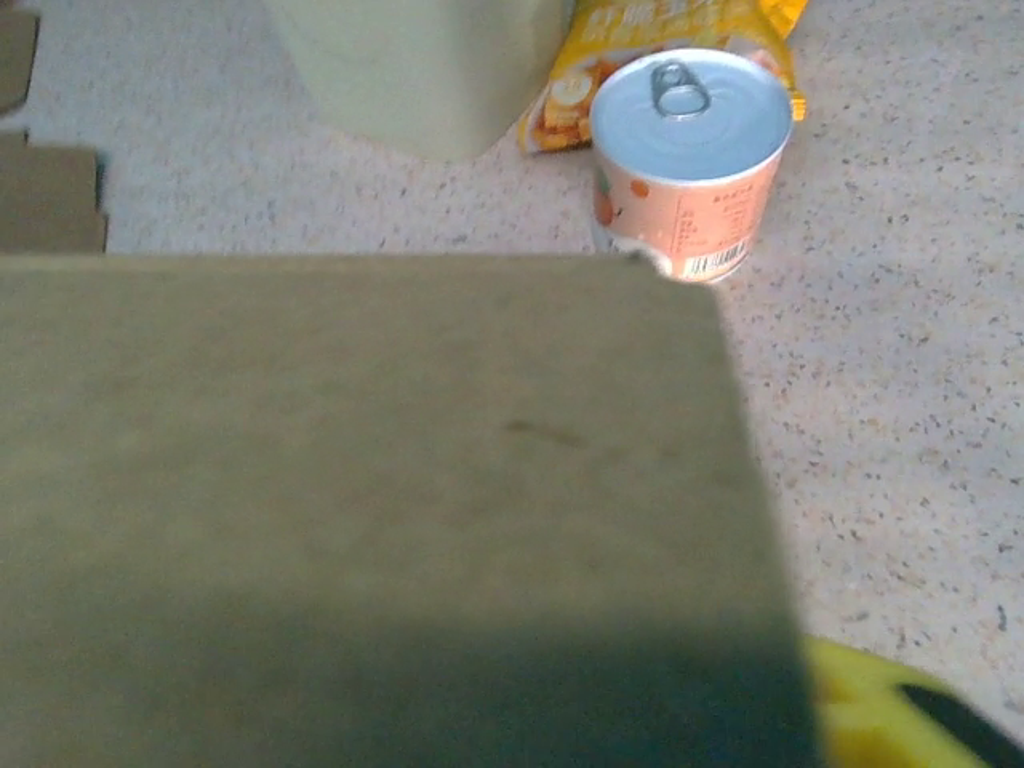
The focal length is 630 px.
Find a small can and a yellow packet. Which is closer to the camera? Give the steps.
Small can: pixel (692, 124), depth ≈ 23.5 cm
Yellow packet: pixel (613, 32), depth ≈ 32.0 cm
Compare the depths: 23.5 < 32.0
Answer: small can
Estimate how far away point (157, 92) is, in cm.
39.1
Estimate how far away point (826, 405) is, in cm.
23.9
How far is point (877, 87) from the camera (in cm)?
32.0
